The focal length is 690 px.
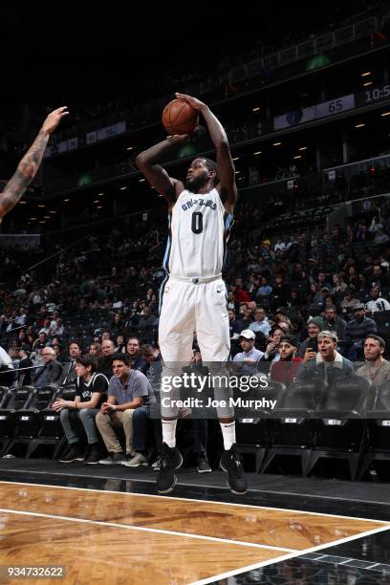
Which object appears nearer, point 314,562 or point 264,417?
point 314,562

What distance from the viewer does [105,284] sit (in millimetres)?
22031

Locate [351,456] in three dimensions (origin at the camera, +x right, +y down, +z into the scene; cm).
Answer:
(138, 145, 614)

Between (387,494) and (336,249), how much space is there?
11.6m

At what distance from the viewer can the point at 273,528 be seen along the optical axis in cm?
415

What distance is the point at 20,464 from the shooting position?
7.78m

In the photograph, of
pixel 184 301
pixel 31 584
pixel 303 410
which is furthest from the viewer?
pixel 303 410

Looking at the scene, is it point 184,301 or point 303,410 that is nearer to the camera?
point 184,301

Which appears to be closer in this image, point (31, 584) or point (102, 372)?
point (31, 584)

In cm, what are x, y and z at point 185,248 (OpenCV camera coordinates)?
(-6, -30, 473)

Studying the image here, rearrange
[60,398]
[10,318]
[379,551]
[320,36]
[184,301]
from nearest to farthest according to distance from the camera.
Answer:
[379,551]
[184,301]
[60,398]
[10,318]
[320,36]

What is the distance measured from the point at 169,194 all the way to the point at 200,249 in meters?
0.51

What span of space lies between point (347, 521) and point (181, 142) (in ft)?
8.76

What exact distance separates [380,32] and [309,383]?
20.6 m

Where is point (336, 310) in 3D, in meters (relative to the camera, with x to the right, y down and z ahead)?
(2.23, 0.28, 10.89)

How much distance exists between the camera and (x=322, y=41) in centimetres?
2588

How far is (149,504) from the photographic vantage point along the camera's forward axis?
500 centimetres

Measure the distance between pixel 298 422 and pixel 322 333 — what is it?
2.85 ft

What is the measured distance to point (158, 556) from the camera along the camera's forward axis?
11.4ft

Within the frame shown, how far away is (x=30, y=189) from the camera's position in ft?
111

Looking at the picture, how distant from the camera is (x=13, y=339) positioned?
1642 cm

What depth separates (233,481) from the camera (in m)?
4.76

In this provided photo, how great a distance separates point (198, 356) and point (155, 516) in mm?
3629
